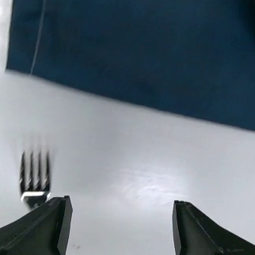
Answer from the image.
How far is the fork at (34, 177) in front of your fingers, counting only the direction they point, in centimeters? Digits only.
8.7
Work out how far left or right the fork at (34, 177) is from the claw. Use centimeters. Digits only. Use signs: + is right.
-8.1
